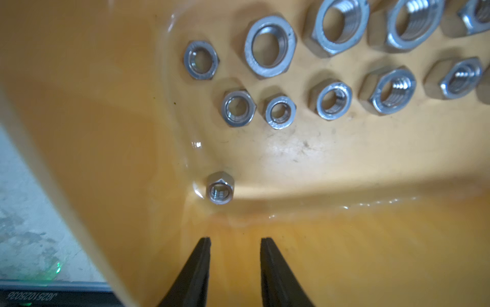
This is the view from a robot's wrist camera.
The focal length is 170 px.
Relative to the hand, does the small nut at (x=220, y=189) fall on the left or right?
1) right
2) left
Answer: 2) left
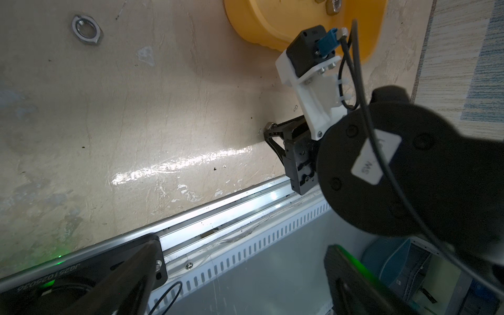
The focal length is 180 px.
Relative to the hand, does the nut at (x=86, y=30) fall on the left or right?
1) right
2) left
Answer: 2) left
